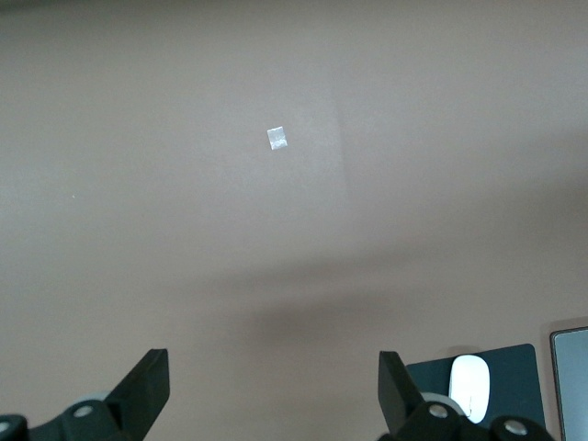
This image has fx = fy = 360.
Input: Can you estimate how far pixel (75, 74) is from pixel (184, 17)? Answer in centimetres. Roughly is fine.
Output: 18
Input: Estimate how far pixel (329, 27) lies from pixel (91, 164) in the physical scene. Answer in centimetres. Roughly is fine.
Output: 41
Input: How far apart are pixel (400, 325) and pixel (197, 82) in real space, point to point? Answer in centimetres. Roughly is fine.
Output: 48
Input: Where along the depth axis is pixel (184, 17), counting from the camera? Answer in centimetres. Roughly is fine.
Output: 52
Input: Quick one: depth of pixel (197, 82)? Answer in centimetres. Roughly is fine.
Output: 52
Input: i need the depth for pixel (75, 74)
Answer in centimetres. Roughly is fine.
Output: 53
